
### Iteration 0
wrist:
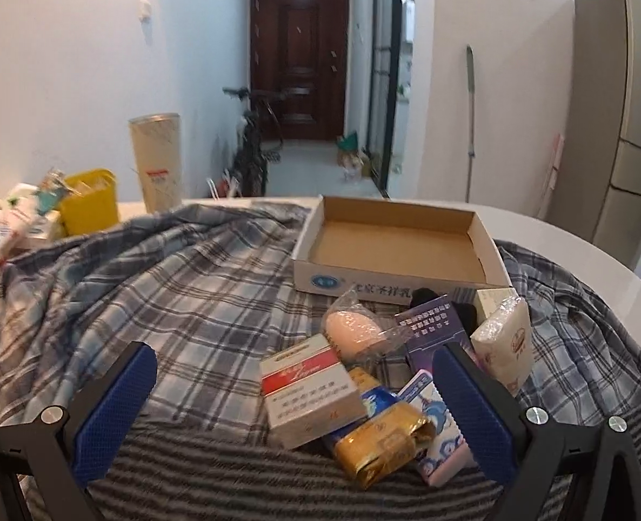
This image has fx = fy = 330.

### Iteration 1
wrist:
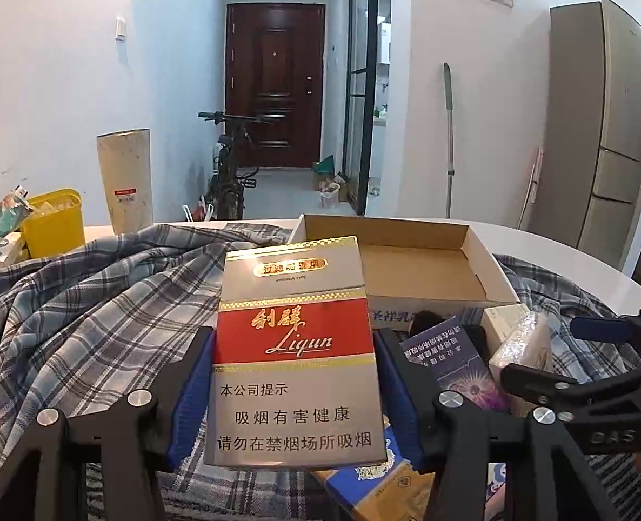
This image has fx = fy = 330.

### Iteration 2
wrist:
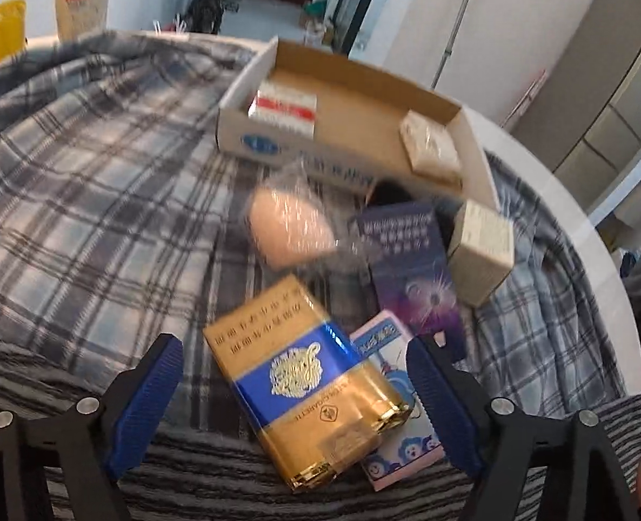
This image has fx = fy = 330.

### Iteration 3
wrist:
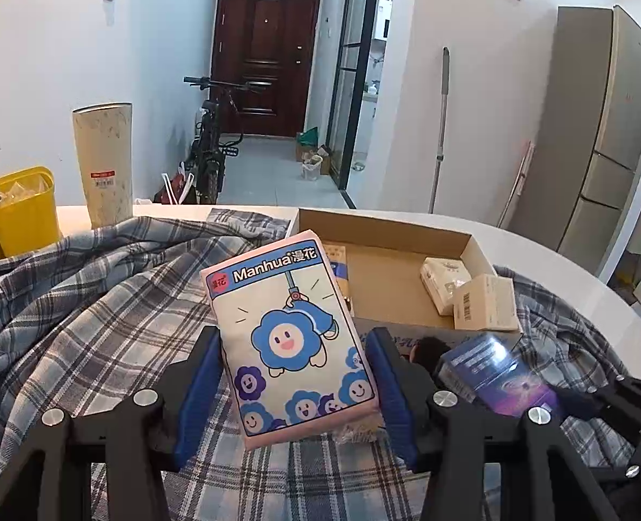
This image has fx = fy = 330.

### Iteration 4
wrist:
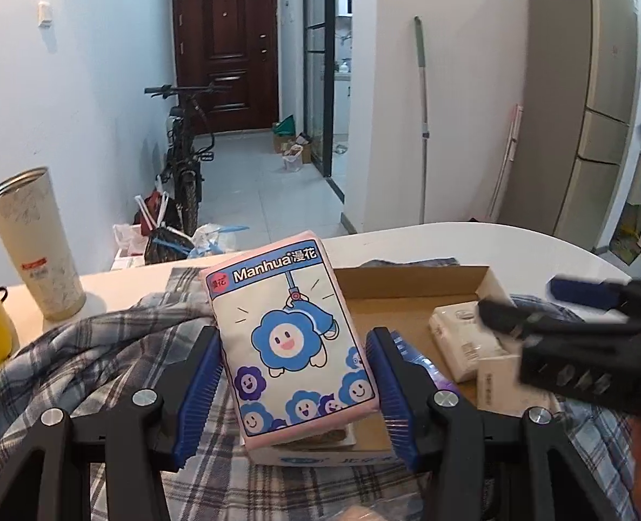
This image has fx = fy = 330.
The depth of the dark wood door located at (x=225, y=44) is 307.7 cm.
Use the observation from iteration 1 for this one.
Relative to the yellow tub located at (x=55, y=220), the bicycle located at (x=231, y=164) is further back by 200.0 cm.
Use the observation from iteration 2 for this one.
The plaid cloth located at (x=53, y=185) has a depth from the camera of 17.1 cm.
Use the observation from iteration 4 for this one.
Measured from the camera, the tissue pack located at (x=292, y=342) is 10.8 cm away.
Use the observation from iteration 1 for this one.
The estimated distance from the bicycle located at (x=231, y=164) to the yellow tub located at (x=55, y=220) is 213.0 cm.
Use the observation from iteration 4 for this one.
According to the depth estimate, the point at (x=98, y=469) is 17.5 cm from the camera.
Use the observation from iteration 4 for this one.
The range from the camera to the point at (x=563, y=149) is 127.7 cm.
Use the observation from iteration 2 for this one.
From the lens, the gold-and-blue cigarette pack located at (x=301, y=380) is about 12.1 cm away.
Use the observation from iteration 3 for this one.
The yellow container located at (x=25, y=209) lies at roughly 26.5 cm from the camera.
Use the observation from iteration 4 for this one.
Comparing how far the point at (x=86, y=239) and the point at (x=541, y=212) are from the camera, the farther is the point at (x=541, y=212).
